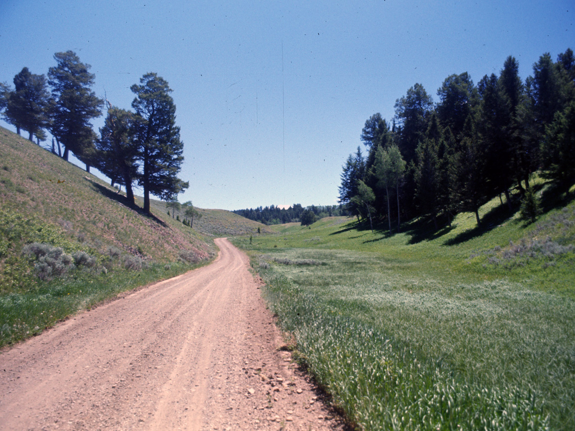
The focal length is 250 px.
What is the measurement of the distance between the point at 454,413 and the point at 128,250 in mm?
22227

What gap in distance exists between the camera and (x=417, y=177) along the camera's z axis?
44285 mm

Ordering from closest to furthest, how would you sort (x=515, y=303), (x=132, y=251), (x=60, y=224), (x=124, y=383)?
(x=124, y=383)
(x=515, y=303)
(x=60, y=224)
(x=132, y=251)

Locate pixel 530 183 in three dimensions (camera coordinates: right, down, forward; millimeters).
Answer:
(32995, -4329, 34804)

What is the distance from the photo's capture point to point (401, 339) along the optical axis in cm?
625

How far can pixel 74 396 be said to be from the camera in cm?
424

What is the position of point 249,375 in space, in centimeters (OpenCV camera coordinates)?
(-80, 334, 521)

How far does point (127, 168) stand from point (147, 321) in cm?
3188

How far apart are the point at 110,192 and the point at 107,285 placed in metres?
26.0

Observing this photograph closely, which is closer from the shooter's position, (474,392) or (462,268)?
(474,392)

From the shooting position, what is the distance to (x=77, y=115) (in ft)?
119

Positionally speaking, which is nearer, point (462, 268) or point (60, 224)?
point (60, 224)

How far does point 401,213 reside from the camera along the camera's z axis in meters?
61.4

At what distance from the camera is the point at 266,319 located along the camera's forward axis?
9.27 metres

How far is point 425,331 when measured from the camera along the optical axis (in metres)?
7.15

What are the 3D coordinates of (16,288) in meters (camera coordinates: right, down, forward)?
(-10.65, 2.89, 9.65)

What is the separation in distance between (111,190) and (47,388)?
37.2 m

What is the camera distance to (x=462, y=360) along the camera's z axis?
5218 millimetres

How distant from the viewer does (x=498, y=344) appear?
19.6 ft

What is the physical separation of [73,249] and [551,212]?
33022 millimetres

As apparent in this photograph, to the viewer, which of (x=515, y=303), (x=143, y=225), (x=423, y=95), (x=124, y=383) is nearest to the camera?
(x=124, y=383)

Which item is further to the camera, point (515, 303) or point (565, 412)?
point (515, 303)

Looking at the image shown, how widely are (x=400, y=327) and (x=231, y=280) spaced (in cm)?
1261
